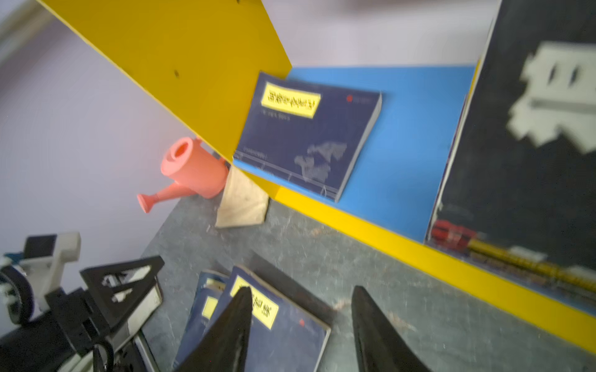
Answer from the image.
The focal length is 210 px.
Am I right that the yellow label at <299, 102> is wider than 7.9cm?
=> No.
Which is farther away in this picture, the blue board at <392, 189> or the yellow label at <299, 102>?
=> The yellow label.
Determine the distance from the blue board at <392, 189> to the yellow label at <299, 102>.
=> Around 165mm.
